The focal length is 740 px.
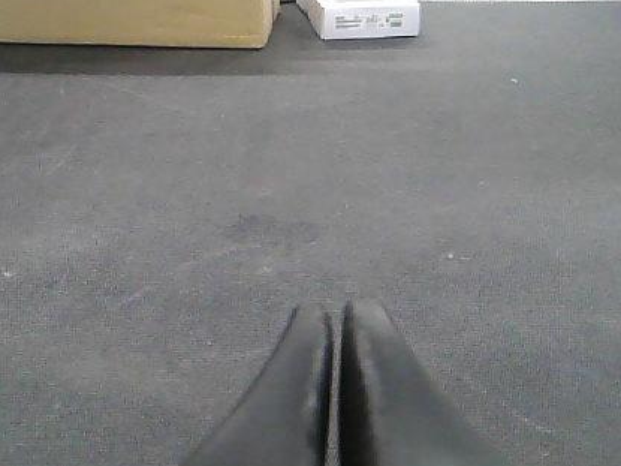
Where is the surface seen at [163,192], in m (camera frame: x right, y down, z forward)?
(-0.113, -0.032, 0.580)

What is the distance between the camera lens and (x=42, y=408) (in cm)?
37.0

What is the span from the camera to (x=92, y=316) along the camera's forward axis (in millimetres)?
436

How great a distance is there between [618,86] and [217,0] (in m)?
0.500

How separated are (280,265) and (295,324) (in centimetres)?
37.3

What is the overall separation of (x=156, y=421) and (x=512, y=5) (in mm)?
1070

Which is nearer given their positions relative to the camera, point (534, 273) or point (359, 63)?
point (534, 273)

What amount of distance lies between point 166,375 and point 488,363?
166 mm

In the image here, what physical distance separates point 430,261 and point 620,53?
0.627 m

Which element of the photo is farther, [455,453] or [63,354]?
[63,354]

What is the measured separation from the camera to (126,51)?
0.956m

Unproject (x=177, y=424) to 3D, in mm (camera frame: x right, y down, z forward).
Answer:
(-62, 89, 359)

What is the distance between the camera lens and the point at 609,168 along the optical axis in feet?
2.021

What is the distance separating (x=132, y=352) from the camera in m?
0.405

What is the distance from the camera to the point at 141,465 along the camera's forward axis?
0.338m

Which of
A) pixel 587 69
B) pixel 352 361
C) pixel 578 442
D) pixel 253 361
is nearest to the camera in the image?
pixel 352 361

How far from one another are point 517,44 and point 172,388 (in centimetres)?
78.4

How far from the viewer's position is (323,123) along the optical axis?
2.350ft

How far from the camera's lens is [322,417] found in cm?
9.5

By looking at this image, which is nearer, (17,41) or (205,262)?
(205,262)

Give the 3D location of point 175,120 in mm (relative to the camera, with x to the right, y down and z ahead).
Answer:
(-132, -110, 725)

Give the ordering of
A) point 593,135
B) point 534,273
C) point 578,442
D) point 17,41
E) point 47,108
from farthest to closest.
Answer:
point 17,41
point 47,108
point 593,135
point 534,273
point 578,442

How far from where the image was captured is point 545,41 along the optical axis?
1.012 metres
